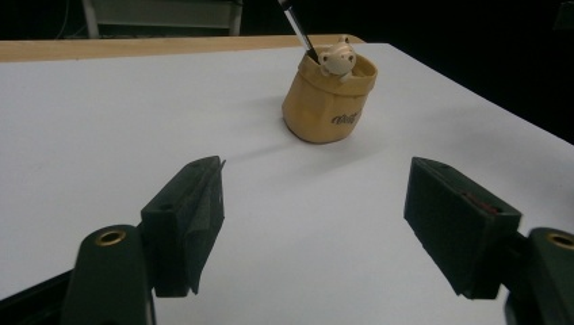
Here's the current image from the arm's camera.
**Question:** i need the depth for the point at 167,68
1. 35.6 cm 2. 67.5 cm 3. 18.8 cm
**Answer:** 1

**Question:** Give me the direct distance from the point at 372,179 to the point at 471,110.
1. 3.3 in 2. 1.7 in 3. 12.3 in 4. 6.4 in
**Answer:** 3

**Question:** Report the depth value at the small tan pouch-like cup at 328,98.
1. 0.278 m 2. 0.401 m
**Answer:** 1

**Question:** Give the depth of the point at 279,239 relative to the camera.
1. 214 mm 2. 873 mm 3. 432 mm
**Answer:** 1

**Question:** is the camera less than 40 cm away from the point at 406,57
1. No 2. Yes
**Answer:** 1

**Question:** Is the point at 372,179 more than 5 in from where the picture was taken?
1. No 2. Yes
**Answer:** 2

